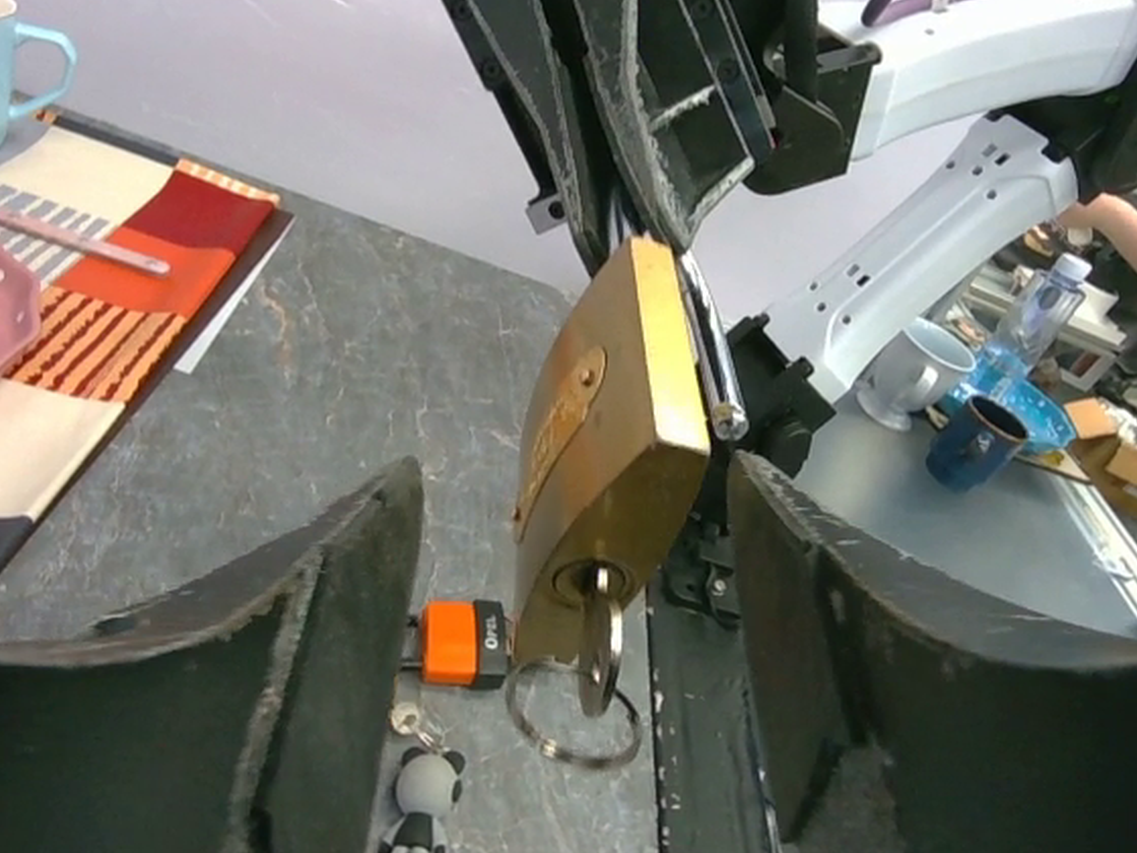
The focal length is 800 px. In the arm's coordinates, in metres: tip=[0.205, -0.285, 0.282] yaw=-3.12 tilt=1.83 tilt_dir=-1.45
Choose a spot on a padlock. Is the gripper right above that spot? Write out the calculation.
Padlock: at (604, 423)
Going straight down, the gripper lands at: (575, 476)
Error right in the picture ≈ -0.004 m
Error up in the picture ≈ -0.018 m (measured parallel to the ground, though from here the point appears above the landing spot)
Picture right, in the arm's axes = (cos(yaw), sin(yaw)) = (cos(-3.12), sin(-3.12)) = (-1.000, -0.022)
Picture up, in the arm's axes = (-sin(yaw), cos(yaw)) = (0.022, -1.000)
Move = error right * picture right + error up * picture up = -0.004 * (-1.000, -0.022) + (-0.018) * (0.022, -1.000) = (0.004, 0.018) m
New position = tip + move = (0.205, -0.285) + (0.004, 0.018) = (0.209, -0.267) m
Distance to move = sqrt(0.004^2 + 0.018^2) = 0.018 m
Lined up (within 0.02 m)? 0.018 < 0.02, so yes
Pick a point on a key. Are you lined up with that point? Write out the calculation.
Key: at (597, 654)
Going straight down, the gripper lands at: (575, 476)
Error right in the picture ≈ 0.005 m
Error up in the picture ≈ -0.037 m
Picture right, in the arm's axes = (cos(yaw), sin(yaw)) = (cos(-3.12), sin(-3.12)) = (-1.000, -0.022)
Picture up, in the arm's axes = (-sin(yaw), cos(yaw)) = (0.022, -1.000)
Move = error right * picture right + error up * picture up = 0.005 * (-1.000, -0.022) + (-0.037) * (0.022, -1.000) = (-0.006, 0.037) m
New position = tip + move = (0.205, -0.285) + (-0.006, 0.037) = (0.199, -0.248) m
Distance to move = sqrt((-0.006)^2 + 0.037^2) = 0.037 m
Lined up (within 0.02 m)? 0.037 >= 0.02, so no
